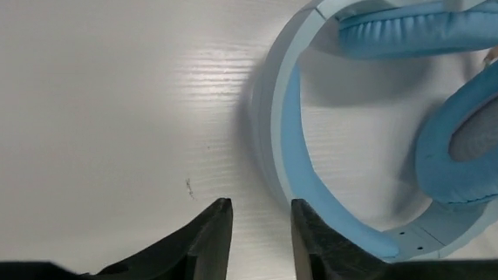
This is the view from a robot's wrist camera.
Operator: Are you pointing at the padded earcup at 416,30 closely enough that the miss is under 0.049 metres? (yes/no)
Robot: no
Operator: Compute the lateral displacement of the headphones at 482,155 from the center of the fingertips. Give it in m. Tell me briefly.
Robot: About 0.140 metres right.
Operator: How far ahead, along the approach direction, is the padded earcup at 416,30 from the gripper fingers in m? Tell me briefly.
Robot: Something like 0.095 metres.
Operator: What's the camera's distance to the headphones at 482,155 in m? Tell me briefly.
Robot: 0.215 metres.
